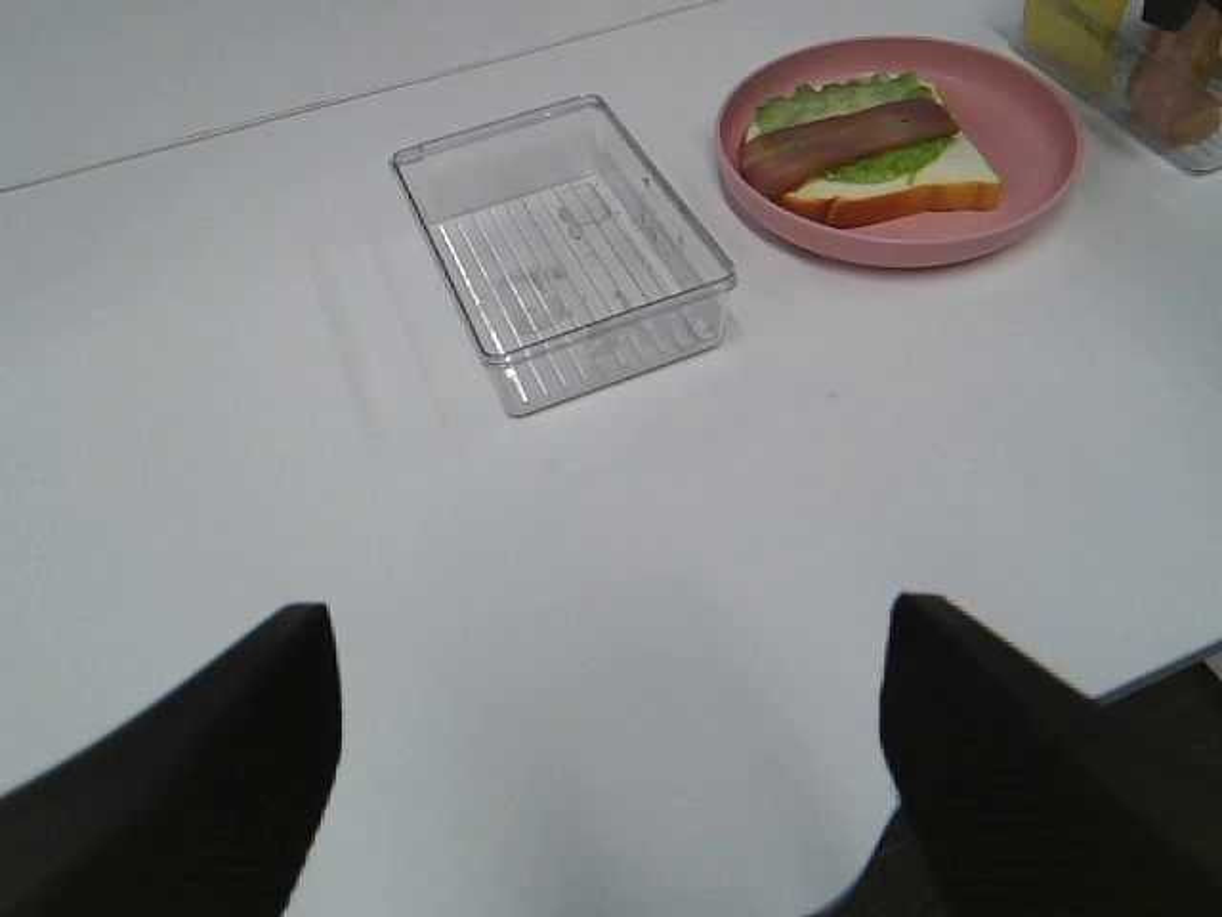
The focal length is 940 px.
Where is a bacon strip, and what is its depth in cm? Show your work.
Location: (778, 161)
Endpoints: (745, 176), (938, 104)
Size in pixels = √((938 − 745)² + (176 − 104)²) = 206 px
Actual size ≈ 12.5 cm
Depth = focal length × actual size ÷ size in pixels = 940 × 12.5 ÷ 206 = 57.0 cm
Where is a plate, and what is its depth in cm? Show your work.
Location: (1020, 123)
Endpoints: (718, 151), (1081, 151)
Size in pixels = 1081 − 718 = 363 px
Actual size ≈ 20.3 cm
Depth = focal length × actual size ÷ size in pixels = 940 × 20.3 ÷ 363 = 52.6 cm
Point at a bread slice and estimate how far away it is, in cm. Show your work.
Location: (961, 180)
Endpoints: (780, 196), (991, 168)
Size in pixels = √((991 − 780)² + (196 − 168)²) = 213 px
Actual size ≈ 12.0 cm
Depth = focal length × actual size ÷ size in pixels = 940 × 12.0 ÷ 213 = 53.0 cm
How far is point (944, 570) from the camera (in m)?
0.40
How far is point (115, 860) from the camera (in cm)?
6.8
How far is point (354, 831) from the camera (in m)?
0.35
